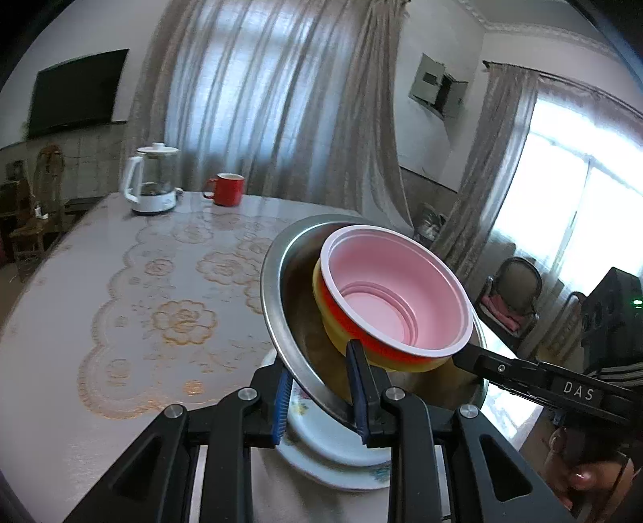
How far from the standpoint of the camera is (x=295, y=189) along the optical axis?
1.833 metres

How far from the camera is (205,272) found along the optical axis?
0.393 m

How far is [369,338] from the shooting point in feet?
0.385

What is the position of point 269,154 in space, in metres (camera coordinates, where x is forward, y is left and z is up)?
(1.655, 0.376, 0.940)

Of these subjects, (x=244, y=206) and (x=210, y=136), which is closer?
(x=244, y=206)

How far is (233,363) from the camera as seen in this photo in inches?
10.44

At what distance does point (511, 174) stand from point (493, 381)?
2.527 m

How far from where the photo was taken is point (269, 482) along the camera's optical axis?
0.162m

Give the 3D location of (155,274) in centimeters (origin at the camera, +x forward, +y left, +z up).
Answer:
(34.5, 27.3, 1.0)

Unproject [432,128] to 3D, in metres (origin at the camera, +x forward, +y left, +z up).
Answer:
(2.107, -1.217, 1.640)

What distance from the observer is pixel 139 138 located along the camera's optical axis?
3.833 feet

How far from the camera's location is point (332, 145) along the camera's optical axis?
5.487ft

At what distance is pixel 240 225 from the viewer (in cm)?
58.8

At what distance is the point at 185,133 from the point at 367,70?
1.430 m

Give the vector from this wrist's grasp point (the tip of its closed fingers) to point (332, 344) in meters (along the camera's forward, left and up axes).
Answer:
(0.013, -0.008, -0.003)

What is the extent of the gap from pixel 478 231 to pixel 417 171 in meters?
0.939

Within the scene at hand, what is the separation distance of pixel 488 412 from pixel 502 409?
0.165ft

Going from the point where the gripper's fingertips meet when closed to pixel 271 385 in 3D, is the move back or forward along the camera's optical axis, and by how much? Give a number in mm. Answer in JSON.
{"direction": "back", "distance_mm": 46}

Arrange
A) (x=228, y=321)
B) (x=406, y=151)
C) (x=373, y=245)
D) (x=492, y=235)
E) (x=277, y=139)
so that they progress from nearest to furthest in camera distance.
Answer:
(x=373, y=245) < (x=228, y=321) < (x=277, y=139) < (x=492, y=235) < (x=406, y=151)

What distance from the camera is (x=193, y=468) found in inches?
2.11

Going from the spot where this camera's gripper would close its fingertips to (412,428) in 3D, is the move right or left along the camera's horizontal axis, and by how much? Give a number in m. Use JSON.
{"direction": "right", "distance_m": 0.026}

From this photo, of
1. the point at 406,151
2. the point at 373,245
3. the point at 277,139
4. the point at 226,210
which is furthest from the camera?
the point at 406,151

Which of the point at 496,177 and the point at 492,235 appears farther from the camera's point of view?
the point at 492,235

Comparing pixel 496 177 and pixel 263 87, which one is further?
pixel 496 177

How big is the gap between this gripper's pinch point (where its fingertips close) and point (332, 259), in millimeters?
59

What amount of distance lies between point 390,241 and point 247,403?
0.521ft

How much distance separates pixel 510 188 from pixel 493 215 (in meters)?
0.342
